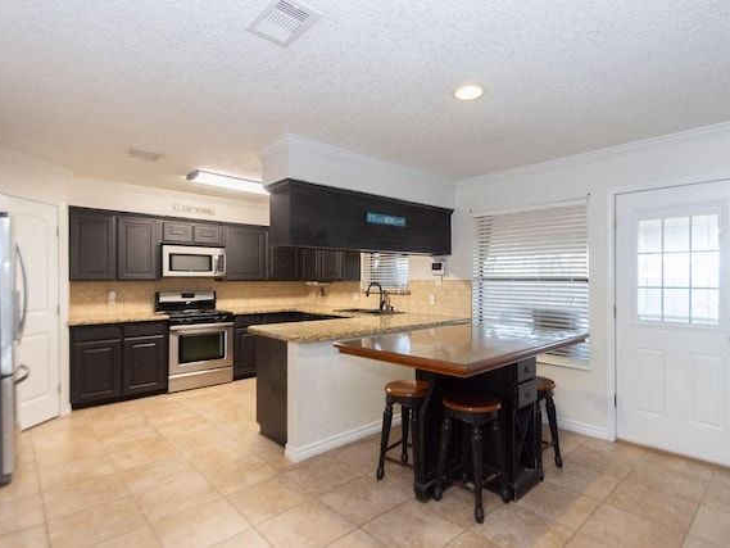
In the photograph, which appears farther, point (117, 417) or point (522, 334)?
point (117, 417)

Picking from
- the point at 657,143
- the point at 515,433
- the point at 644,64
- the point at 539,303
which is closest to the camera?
the point at 644,64

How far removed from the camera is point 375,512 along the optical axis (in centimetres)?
240

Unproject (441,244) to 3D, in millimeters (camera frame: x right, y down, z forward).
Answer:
(838, -321, 4553)

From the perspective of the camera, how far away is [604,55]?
78.2 inches

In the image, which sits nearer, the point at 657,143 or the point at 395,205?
the point at 657,143

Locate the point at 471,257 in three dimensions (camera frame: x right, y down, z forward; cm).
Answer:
(113, -18, 445)

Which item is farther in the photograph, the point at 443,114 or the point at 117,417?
the point at 117,417

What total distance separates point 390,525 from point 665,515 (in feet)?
5.08

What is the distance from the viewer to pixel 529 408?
2.64 metres

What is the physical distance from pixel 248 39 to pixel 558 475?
315 centimetres

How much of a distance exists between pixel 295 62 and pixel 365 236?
186 centimetres

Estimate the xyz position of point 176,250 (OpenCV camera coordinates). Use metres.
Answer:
(-2.25, -0.28, 5.15)

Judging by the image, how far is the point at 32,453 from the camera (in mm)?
3290

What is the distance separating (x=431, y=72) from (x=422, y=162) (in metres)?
1.68

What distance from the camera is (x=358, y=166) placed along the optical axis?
3690 mm

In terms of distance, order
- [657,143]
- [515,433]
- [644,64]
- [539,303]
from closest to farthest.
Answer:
[644,64] → [515,433] → [657,143] → [539,303]

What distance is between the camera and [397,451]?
3.29 m

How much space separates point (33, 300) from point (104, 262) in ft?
2.97

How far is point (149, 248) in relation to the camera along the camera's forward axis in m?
5.03

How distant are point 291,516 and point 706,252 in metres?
3.28

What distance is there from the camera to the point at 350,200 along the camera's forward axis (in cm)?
366

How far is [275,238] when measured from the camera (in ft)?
11.4
